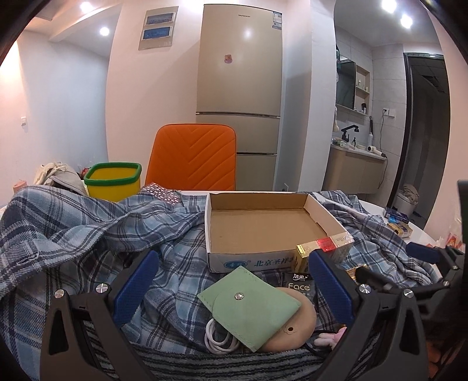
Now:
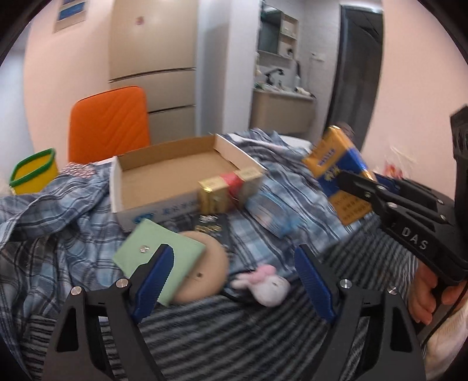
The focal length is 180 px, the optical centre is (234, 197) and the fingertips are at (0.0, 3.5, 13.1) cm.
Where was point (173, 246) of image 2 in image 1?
[271, 299]
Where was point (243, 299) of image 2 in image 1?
[321, 354]
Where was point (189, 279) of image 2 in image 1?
[280, 332]
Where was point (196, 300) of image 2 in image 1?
[284, 350]
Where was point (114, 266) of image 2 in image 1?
[194, 302]
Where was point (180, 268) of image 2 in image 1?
[275, 321]
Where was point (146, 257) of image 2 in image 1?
[241, 305]
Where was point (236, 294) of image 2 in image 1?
[317, 349]
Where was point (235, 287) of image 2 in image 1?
[316, 343]
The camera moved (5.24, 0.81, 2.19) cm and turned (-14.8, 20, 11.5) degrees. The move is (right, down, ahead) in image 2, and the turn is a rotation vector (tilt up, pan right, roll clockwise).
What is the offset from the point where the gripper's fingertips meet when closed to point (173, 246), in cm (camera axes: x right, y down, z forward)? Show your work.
Match in image 1: (271, 299)
Lens distortion: too large to triangulate
Depth by eye: about 16.5 cm
Right of the camera: about -5.9 cm
Down from the camera: about 4.7 cm
From the fingertips = (right, down, depth) - fingertips = (-5.9, 4.7, 16.5) - (0.0, 3.5, 13.1) = (-5.9, 1.2, 3.4) cm
Would the fingertips close on that exact spot? no
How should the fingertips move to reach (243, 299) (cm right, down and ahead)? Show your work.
Match in image 1: (321, 354)
Lens distortion: too large to triangulate
Depth by eye: about 14.2 cm
Right of the camera: about 0.9 cm
Down from the camera: about 9.1 cm
From the fingertips = (right, down, depth) - fingertips = (0.9, 9.1, 14.2) - (0.0, 3.5, 13.1) = (0.9, 5.6, 1.1) cm
Would the fingertips close on that exact spot? no
